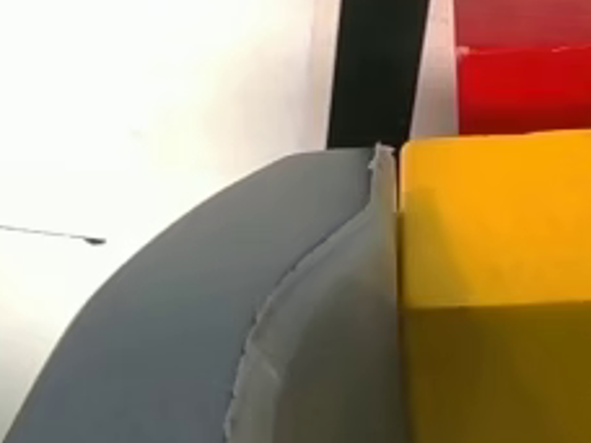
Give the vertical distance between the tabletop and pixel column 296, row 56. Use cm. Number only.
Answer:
0.0
